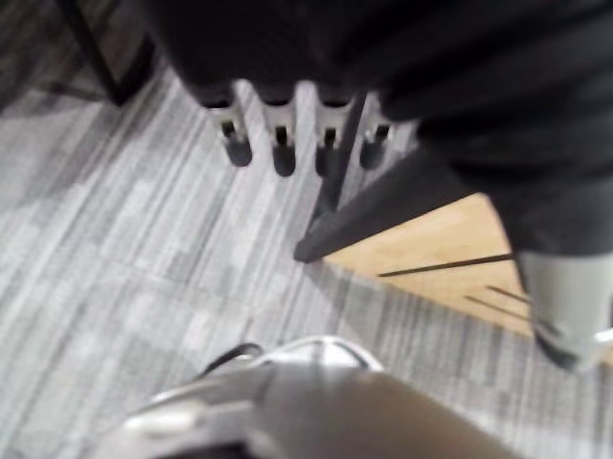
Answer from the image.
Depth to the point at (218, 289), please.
20.8 in.

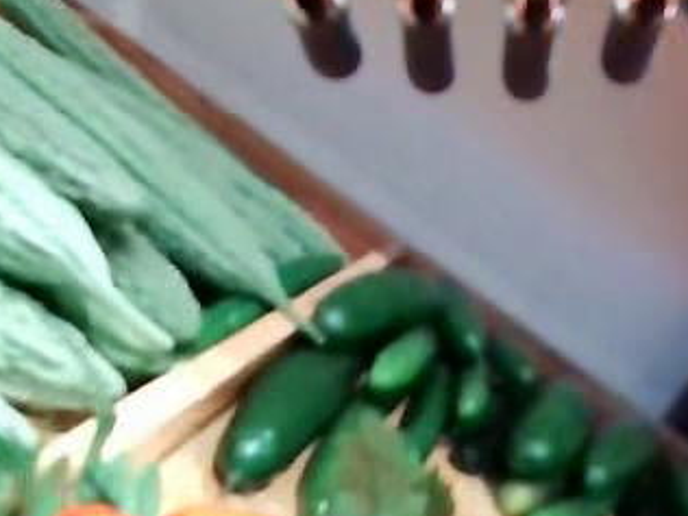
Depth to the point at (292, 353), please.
16.9 in.

